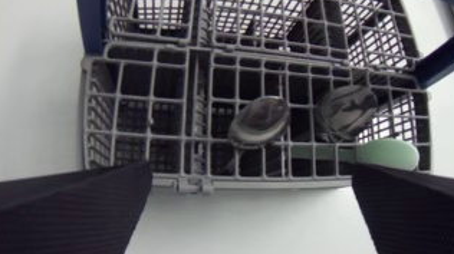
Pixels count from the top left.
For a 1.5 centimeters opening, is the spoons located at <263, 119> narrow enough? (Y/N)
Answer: N.
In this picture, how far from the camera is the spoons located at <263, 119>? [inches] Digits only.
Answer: 6.1
